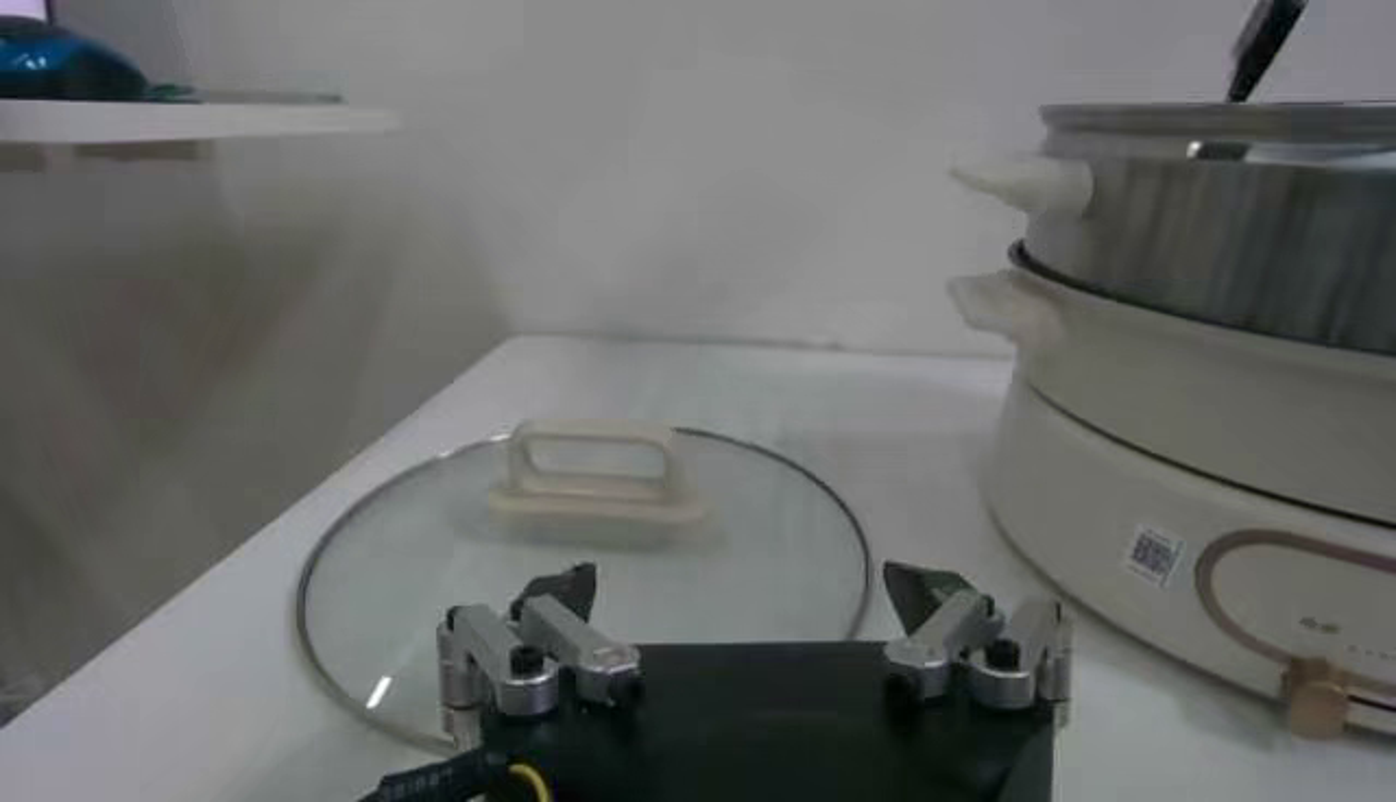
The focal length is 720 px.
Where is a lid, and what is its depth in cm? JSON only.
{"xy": [720, 539], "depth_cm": 38.4}
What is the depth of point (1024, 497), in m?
0.362
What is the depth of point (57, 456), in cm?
86.0
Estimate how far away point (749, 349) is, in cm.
68.8
